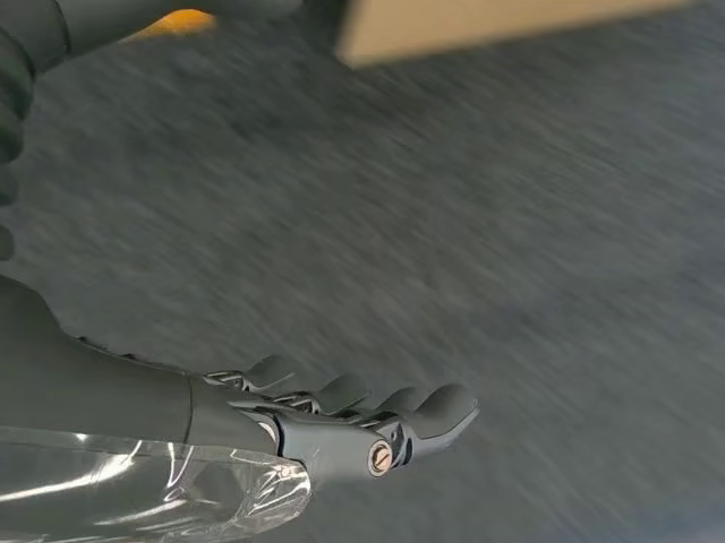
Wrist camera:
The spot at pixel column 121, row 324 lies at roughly 0.814 m from the camera.
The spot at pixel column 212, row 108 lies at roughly 0.807 m from the camera.
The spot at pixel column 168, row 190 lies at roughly 0.809 m from the camera.
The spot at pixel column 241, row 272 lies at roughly 0.830 m from the camera.
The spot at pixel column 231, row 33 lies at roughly 0.800 m from the camera.
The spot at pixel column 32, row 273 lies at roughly 0.795 m from the camera.
